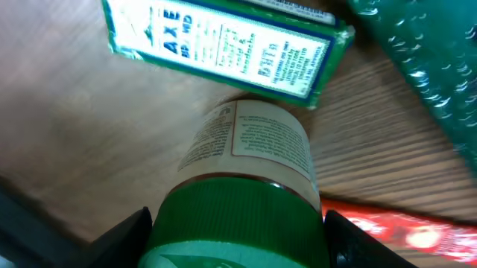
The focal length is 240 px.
**The lid at pixel 238,222 sideways from the fingers: how far?**
0.001 m to the right

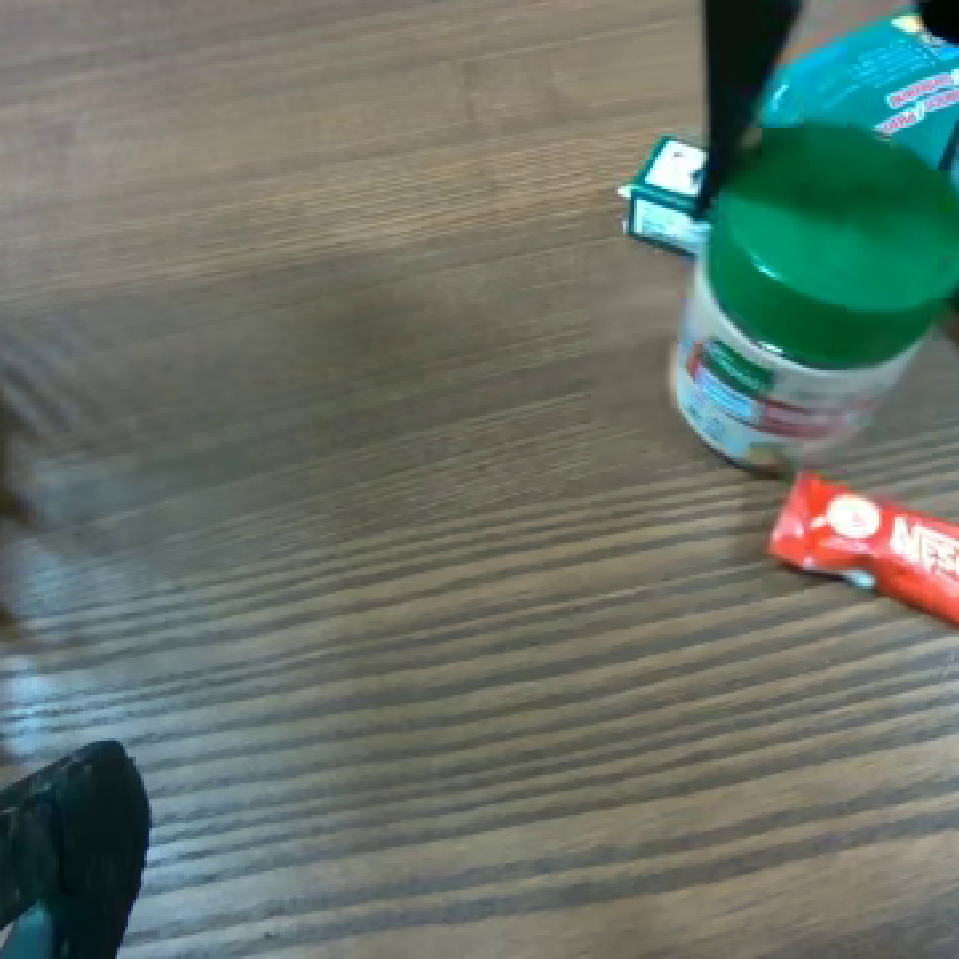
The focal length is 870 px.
**The small box at pixel 667,195 sideways from the fingers: how far?
[1] 0.025 m to the left
[2] 0.025 m to the right**
2

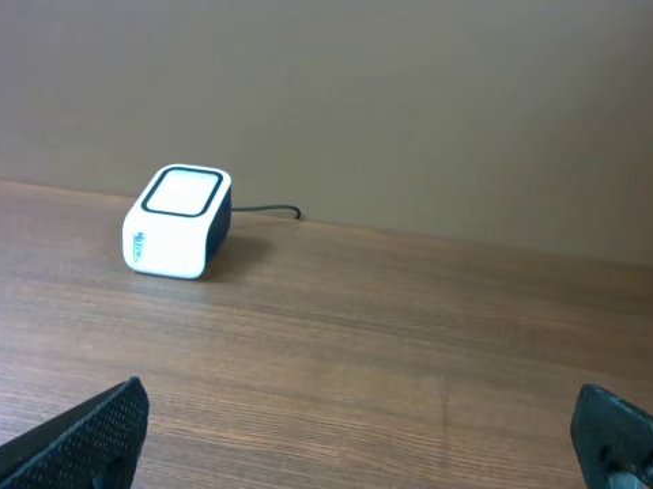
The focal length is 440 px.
**The scanner sideways from the fingers: how far?
[1] 0.192 m to the right
[2] 0.192 m to the left**
2

